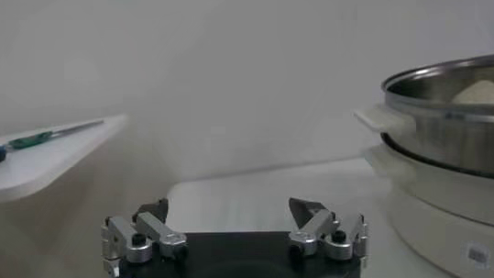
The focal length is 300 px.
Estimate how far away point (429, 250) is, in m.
0.368
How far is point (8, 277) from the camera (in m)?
0.940
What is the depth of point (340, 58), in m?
0.652
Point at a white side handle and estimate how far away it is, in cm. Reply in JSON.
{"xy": [385, 120], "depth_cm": 35.8}
